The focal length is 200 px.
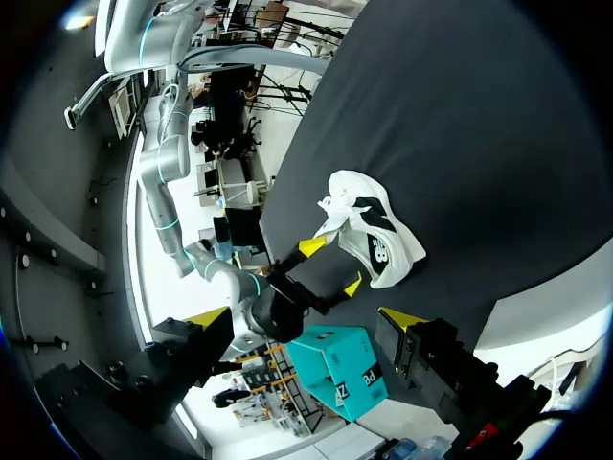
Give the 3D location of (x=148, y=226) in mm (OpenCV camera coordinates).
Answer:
(-2805, -144, 2848)

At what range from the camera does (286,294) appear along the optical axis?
12.40 inches

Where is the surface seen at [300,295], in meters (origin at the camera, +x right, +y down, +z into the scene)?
(-0.008, 0.100, 0.322)

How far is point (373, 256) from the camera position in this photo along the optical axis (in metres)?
0.380

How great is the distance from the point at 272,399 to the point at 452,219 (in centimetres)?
362.2

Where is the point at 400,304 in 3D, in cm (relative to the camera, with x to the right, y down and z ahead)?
(22.1, 16.0, 41.0)

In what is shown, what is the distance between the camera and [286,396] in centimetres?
238.9

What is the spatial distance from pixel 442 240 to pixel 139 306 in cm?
360.1

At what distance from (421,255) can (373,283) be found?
0.110m

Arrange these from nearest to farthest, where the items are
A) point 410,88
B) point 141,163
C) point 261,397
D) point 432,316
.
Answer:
1. point 410,88
2. point 432,316
3. point 141,163
4. point 261,397

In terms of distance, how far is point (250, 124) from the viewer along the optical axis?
3275 millimetres

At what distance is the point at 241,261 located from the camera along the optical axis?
9.000ft

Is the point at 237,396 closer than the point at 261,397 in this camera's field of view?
Yes

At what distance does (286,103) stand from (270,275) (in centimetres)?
248.4

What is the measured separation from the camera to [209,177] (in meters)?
3.314

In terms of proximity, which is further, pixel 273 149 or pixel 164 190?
pixel 273 149

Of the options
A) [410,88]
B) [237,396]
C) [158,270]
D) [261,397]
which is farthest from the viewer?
[158,270]

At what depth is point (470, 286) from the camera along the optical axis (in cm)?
25.5

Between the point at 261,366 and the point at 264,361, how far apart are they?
0.099 m

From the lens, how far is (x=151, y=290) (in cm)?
253.4

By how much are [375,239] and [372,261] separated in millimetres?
45

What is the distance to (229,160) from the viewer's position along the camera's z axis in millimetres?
3979
